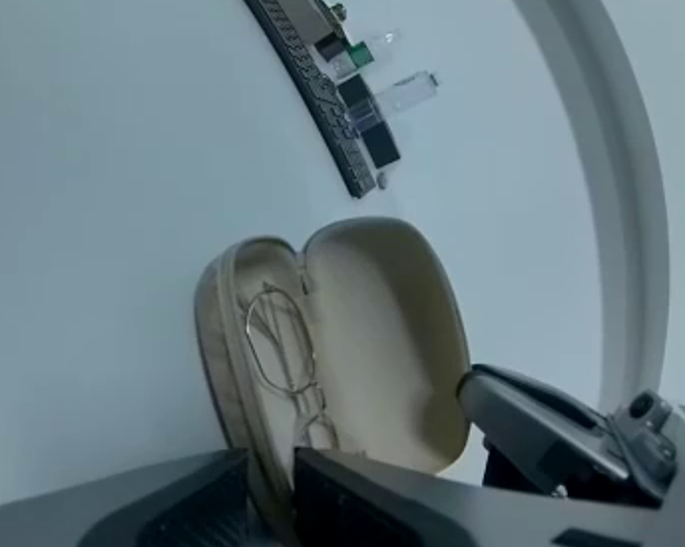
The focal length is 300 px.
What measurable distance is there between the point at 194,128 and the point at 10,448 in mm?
185

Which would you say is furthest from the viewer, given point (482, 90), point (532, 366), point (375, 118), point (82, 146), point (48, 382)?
point (532, 366)

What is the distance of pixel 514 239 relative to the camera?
903 mm

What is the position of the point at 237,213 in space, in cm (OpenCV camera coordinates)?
(-6.4, -3.8, 17.8)

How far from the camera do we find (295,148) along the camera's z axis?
0.31 metres

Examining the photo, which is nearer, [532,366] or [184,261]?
[184,261]

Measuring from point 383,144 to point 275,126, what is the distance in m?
0.56

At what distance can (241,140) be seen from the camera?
211mm

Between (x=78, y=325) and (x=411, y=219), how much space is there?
3.158 feet

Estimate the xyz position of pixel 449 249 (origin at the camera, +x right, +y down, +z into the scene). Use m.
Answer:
(0.338, -0.078, 0.965)

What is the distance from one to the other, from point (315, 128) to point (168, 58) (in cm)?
26.3

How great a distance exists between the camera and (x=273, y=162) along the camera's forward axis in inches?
9.78

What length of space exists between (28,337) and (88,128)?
94mm

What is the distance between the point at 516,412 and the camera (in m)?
0.13

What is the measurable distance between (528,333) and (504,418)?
3.321 ft

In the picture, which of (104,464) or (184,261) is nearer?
(104,464)

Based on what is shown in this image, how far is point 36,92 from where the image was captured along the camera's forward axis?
2.90 inches

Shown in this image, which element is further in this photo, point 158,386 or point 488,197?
point 488,197

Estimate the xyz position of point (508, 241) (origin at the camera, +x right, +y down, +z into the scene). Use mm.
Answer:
(512, -103, 910)

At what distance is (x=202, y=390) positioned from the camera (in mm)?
110

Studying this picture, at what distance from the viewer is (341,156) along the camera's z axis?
419mm

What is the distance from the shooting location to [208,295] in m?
0.12

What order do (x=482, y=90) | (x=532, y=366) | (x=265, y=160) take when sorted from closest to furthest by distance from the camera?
(x=265, y=160), (x=482, y=90), (x=532, y=366)
